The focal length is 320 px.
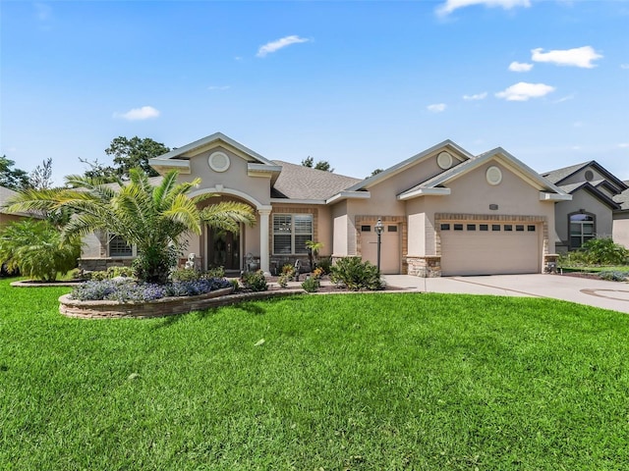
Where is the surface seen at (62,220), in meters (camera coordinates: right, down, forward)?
(-8.69, -0.53, 11.10)

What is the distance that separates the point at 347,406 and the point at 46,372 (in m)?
4.21

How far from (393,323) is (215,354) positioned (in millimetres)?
3502

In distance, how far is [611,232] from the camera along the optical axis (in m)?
21.6

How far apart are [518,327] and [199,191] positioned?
1181cm

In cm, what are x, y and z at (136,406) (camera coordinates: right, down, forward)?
(-206, 198, 371)

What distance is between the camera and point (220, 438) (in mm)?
3172

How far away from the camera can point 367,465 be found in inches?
111

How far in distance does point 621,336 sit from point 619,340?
1.14 feet

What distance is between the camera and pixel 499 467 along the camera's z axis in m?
2.81

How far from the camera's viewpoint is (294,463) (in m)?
2.86

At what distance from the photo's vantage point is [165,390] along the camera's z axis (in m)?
4.07

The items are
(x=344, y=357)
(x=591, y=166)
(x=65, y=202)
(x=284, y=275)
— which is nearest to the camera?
(x=344, y=357)

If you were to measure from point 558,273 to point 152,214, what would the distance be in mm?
17184

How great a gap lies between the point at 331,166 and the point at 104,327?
4301 centimetres

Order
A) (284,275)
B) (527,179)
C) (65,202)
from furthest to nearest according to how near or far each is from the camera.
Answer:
(527,179) > (284,275) > (65,202)

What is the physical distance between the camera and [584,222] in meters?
21.1

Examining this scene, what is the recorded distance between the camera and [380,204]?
1503cm

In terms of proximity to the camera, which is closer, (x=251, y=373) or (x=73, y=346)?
(x=251, y=373)

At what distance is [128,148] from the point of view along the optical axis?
41.5m

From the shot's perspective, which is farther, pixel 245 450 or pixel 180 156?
pixel 180 156

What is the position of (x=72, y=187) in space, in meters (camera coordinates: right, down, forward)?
(-7.79, -1.53, 10.35)

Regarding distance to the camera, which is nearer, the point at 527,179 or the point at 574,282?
the point at 574,282
